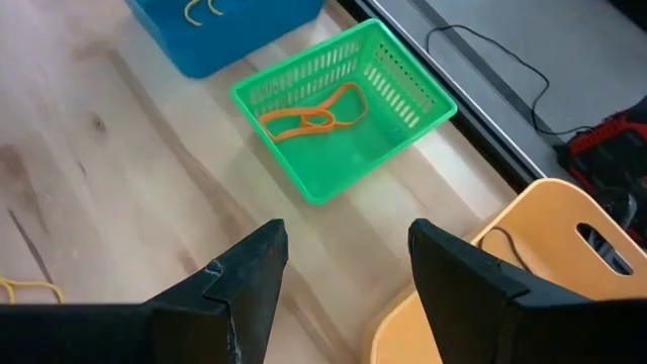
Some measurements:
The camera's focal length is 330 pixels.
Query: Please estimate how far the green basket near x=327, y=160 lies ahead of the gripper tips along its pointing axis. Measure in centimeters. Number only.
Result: 18.6
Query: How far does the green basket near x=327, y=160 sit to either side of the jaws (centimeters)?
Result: 0.6 left
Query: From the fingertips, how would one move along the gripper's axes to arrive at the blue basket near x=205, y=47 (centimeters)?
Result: 10.9 left; 6.2 up; 20.1 forward
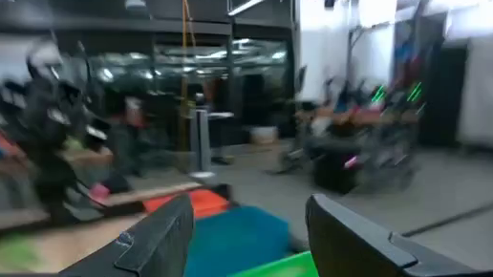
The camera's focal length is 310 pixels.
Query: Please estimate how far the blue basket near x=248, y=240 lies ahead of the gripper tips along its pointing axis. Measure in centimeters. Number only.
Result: 29.1
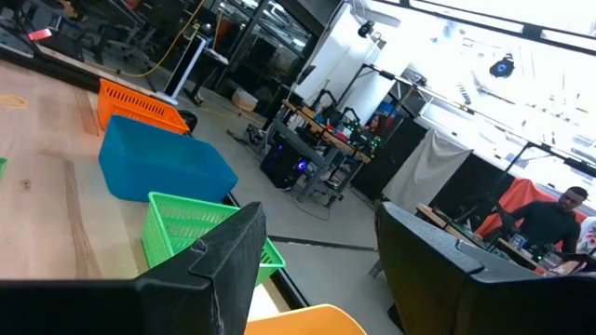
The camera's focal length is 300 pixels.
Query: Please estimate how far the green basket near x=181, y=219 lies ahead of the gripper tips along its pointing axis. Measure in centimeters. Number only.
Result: 23.2
